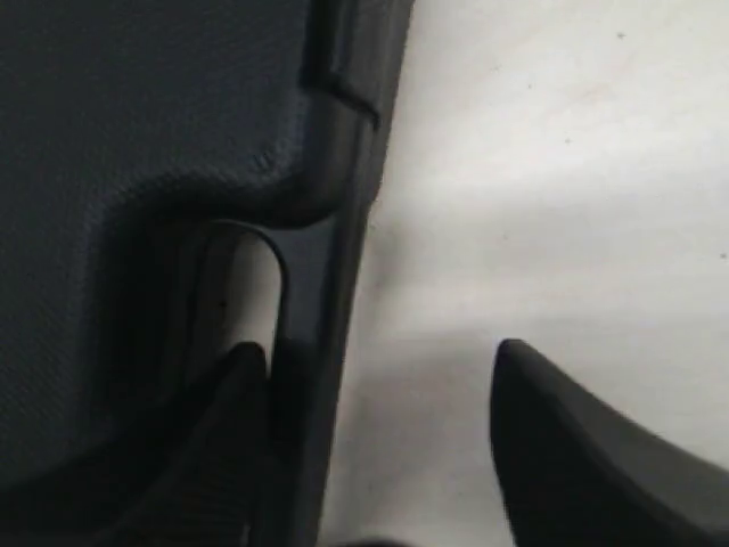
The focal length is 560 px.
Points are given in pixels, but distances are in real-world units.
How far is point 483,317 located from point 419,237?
0.091ft

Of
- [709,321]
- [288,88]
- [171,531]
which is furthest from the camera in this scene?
[709,321]

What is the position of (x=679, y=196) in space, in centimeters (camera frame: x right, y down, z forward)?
(7.9, -1.4, 14.1)

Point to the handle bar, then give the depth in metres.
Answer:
(309, 331), 0.104 metres

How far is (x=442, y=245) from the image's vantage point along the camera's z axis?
0.509 feet

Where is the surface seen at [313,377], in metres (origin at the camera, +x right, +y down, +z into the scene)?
(-0.009, 0.023, 0.104)

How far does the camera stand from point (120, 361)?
9.8 centimetres

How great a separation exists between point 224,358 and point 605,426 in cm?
6.6

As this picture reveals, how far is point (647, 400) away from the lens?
0.144 metres

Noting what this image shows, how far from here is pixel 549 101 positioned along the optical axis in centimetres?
14.7

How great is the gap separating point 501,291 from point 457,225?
21 millimetres

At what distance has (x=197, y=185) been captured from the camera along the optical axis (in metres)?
0.091

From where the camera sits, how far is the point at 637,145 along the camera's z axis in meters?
0.143

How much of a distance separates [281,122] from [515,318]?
9.2cm

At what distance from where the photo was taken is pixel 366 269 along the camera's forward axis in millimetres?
160

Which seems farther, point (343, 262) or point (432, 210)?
point (432, 210)

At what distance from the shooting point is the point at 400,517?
0.160 m

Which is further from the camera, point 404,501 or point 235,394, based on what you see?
point 404,501
